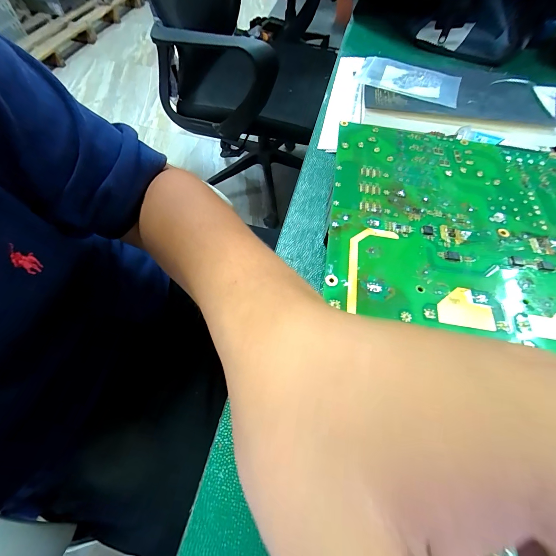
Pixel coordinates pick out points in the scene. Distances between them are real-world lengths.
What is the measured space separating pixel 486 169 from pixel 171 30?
88.3cm

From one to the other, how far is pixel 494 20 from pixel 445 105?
20.5cm

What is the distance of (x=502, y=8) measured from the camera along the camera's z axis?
1.170ft

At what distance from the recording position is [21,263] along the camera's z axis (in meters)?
0.19

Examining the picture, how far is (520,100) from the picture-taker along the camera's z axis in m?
0.32

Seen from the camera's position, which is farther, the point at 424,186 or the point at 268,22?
the point at 268,22

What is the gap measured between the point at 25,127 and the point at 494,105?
1.494ft

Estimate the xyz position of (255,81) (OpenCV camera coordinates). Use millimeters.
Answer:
(-69, -587, 813)

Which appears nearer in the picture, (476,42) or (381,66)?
(381,66)

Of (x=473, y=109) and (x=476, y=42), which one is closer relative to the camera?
(x=473, y=109)

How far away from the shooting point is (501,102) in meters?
0.32

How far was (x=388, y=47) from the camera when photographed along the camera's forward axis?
1.390 ft

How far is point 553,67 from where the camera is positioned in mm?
421

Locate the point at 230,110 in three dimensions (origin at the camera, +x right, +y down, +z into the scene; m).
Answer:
(-0.147, -0.519, 0.848)

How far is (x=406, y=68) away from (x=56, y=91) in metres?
0.37

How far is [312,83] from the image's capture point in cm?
86.3

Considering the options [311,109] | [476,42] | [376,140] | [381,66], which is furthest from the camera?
[311,109]

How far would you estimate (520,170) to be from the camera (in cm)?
23.0

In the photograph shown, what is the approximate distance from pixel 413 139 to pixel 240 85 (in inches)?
32.33

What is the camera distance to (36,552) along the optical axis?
0.28 meters

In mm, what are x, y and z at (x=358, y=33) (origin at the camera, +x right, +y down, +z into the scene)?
(135, -411, 457)

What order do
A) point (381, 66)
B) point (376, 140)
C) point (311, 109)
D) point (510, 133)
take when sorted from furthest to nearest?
point (311, 109)
point (381, 66)
point (510, 133)
point (376, 140)

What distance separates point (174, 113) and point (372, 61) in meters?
0.76
